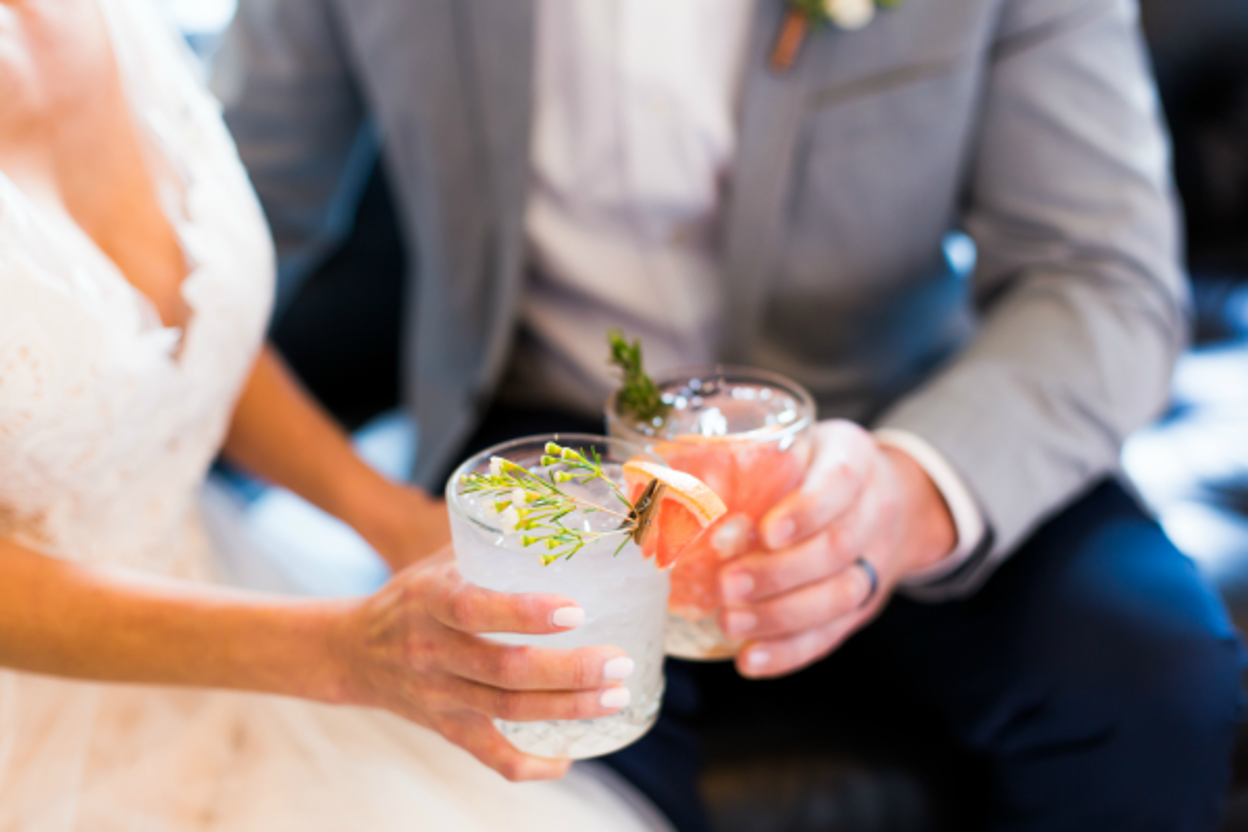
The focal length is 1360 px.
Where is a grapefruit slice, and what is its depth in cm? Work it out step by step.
Location: (672, 508)
Edge pixels: (652, 462), (689, 543)
Span in pixels = √((689 - 652)² + (543 - 462)²) = 89 px
Actual span ≈ 2.9 cm
Depth = focal length × actual span / span in pixels = 1360 × 2.9 / 89 = 44.3 cm
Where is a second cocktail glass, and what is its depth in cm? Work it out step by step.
Location: (735, 466)
Edge pixels: (697, 658), (737, 367)
Span in pixels = √((737 - 697)² + (658 - 367)²) = 294 px
Actual span ≈ 11.5 cm
Depth = focal length × actual span / span in pixels = 1360 × 11.5 / 294 = 53.2 cm
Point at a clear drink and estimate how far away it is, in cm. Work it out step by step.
Location: (577, 577)
Edge pixels: (518, 439), (627, 743)
Span in pixels = √((627 - 518)² + (743 - 439)²) = 323 px
Actual span ≈ 10.9 cm
Depth = focal length × actual span / span in pixels = 1360 × 10.9 / 323 = 45.9 cm
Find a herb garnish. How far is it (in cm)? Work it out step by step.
Location: (635, 381)
Edge pixels: (614, 329), (652, 423)
Span in pixels = √((652 - 614)² + (423 - 329)²) = 101 px
Actual span ≈ 3.9 cm
Depth = focal length × actual span / span in pixels = 1360 × 3.9 / 101 = 52.5 cm
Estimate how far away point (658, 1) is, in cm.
76.2
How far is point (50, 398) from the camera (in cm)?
51.0
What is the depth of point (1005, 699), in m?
0.675
